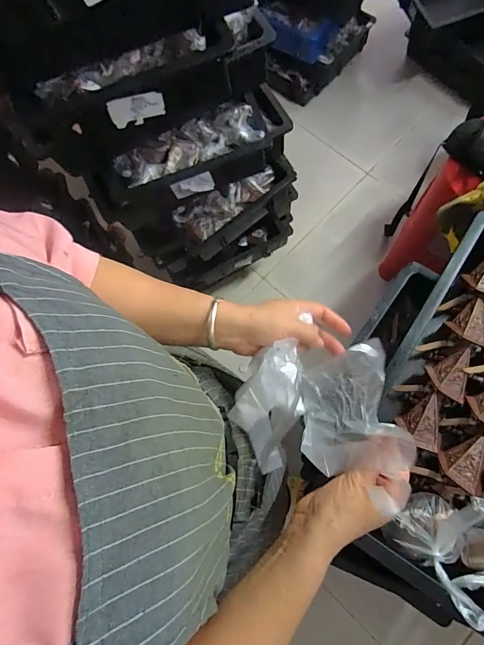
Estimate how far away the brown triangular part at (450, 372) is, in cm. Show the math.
Edge pixels: (462, 348), (462, 404)
Actual span: about 7.4 cm
Span in the image = 404 - 348 = 56 px
Focal length: about 370 px
Distance = focal length * actual span / span in the image = 370 * 7.4 / 56 = 48.9 cm
